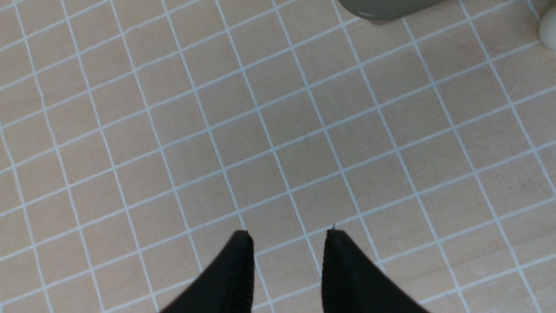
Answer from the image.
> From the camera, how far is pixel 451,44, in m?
Close to 0.326 m.
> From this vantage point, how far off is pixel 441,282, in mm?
307 mm or so.
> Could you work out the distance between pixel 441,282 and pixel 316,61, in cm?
They're about 20.8 cm apart.
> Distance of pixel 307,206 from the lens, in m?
About 0.329 m.
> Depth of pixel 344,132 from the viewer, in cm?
It's about 33.1 cm away.
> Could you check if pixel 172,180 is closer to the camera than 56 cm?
Yes
